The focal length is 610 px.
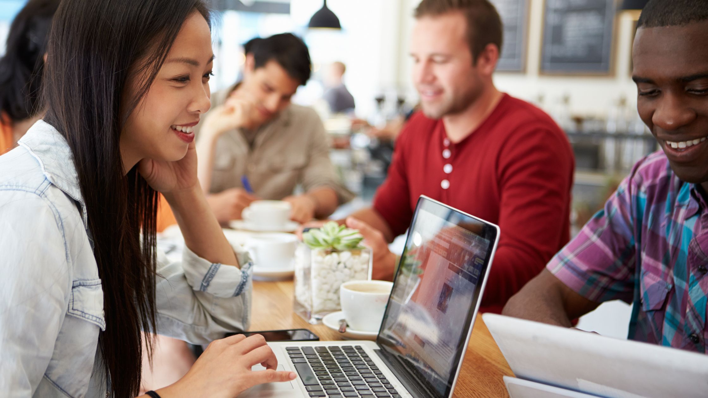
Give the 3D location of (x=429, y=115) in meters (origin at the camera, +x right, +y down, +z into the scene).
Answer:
(0.23, -0.25, 1.87)

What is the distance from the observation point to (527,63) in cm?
569

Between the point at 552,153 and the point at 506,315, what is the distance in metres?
0.64

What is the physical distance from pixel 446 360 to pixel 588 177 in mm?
3648

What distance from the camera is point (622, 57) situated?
4.90m

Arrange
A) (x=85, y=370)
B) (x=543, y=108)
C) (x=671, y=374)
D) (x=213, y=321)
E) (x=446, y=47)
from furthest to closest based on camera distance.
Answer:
1. (x=543, y=108)
2. (x=446, y=47)
3. (x=213, y=321)
4. (x=85, y=370)
5. (x=671, y=374)

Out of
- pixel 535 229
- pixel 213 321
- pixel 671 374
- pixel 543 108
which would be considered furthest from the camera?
pixel 543 108

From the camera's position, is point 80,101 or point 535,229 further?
point 535,229

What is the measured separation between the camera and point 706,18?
0.91 m

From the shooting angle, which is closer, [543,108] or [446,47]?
[446,47]

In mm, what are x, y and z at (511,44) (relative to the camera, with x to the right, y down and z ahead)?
(1486, -1459, 5797)

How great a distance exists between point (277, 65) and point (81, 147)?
1584 mm

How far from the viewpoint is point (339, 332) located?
1062 millimetres

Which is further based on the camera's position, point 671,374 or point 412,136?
point 412,136

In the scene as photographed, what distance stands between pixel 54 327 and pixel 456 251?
48 cm

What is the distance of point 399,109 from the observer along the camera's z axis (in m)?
5.67

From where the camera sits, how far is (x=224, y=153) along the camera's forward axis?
2488 mm

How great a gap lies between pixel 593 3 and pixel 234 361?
5.13m

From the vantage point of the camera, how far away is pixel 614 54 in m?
4.93

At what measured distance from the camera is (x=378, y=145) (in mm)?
4938

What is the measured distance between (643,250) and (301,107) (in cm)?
180

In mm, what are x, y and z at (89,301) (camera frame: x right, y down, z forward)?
(-315, 122, 731)

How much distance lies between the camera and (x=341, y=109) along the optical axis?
7.21 metres
